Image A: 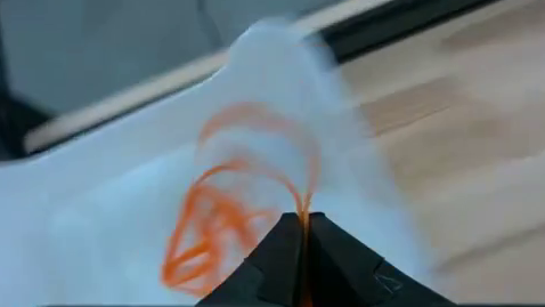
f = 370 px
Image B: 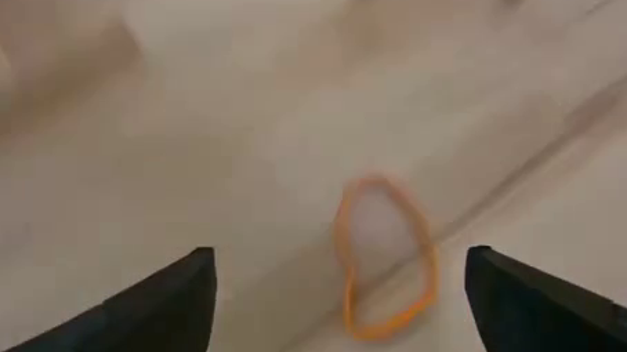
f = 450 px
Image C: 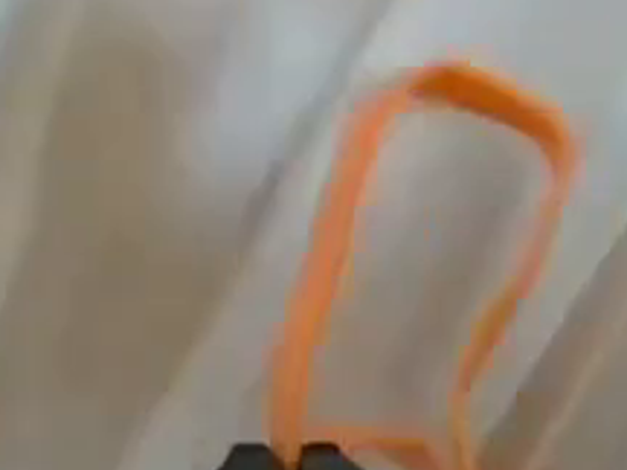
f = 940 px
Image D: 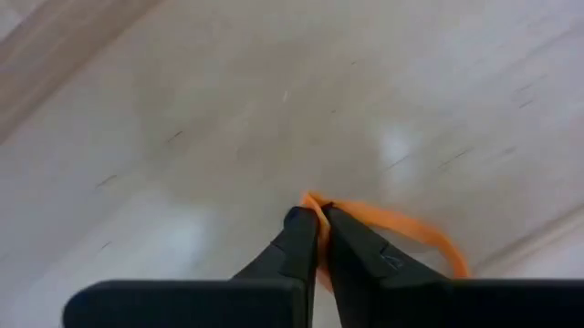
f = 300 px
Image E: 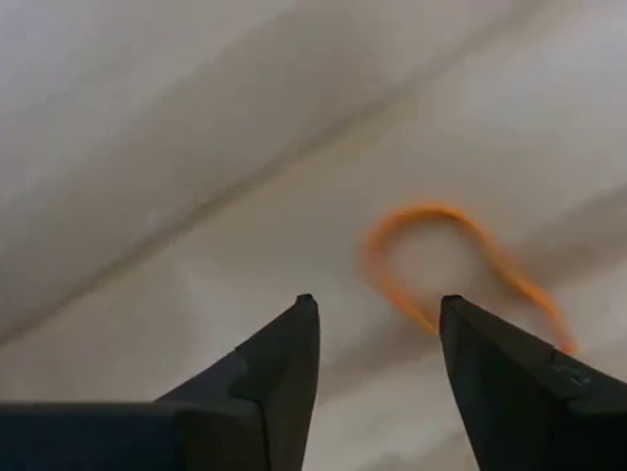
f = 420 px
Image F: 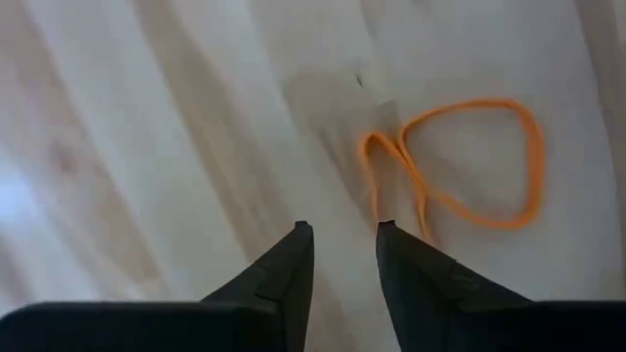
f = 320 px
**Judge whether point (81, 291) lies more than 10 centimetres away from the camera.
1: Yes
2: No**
1

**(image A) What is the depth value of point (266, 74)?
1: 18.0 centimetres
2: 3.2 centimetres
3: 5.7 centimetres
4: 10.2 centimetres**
1

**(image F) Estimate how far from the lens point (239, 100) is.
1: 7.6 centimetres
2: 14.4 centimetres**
2

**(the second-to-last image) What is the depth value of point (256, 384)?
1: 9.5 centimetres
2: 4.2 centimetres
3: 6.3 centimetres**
3

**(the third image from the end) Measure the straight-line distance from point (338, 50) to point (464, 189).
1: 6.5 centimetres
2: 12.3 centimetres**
1

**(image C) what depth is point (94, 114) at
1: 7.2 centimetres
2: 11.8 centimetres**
2

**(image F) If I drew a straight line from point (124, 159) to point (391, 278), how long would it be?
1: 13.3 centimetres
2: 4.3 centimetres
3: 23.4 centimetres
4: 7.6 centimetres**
1

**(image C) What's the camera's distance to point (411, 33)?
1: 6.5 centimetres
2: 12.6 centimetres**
2

